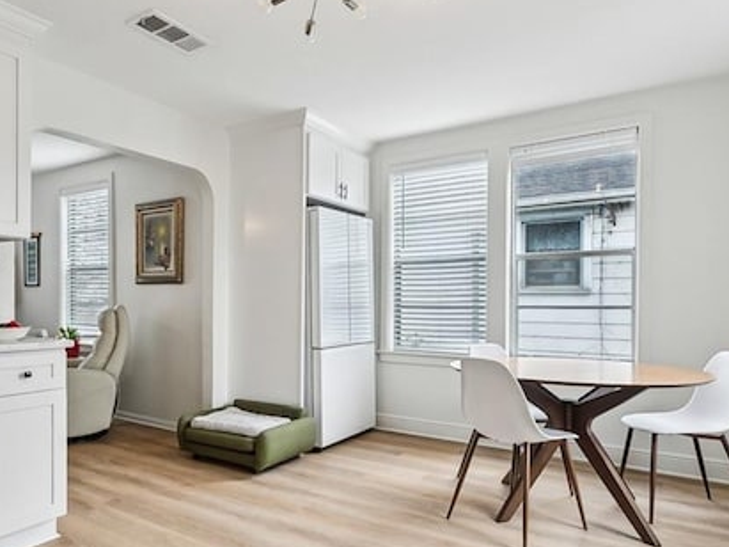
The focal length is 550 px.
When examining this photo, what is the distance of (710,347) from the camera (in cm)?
380

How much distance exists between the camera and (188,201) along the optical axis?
481 cm

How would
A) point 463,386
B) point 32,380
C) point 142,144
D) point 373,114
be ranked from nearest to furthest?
point 32,380, point 463,386, point 142,144, point 373,114

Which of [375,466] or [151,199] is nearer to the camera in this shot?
[375,466]

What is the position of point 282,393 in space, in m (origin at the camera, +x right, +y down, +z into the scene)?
(-0.65, 0.94, 4.16)

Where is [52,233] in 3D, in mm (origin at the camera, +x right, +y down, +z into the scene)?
(-3444, -444, 5659)

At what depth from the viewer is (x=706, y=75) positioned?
3.84m

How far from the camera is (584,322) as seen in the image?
13.8 ft

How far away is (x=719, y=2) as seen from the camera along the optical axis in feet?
9.56

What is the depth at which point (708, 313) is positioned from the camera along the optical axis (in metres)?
3.82

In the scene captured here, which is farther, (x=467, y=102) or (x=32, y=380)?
(x=467, y=102)

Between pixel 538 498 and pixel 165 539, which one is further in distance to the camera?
pixel 538 498

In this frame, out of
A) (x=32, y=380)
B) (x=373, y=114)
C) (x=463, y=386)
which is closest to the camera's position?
(x=32, y=380)

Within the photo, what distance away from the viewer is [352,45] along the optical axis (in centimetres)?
315

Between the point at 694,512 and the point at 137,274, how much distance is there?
4.58 meters

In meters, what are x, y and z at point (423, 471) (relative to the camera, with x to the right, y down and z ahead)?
(0.38, 1.35, 3.70)

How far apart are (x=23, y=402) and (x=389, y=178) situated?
3.57m

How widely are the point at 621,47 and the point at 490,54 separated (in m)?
0.71

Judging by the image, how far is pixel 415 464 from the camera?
3.86 metres

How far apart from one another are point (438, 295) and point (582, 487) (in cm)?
186

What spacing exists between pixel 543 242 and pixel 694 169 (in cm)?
101

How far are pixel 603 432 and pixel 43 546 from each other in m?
3.65

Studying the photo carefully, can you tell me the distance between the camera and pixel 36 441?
2282 mm
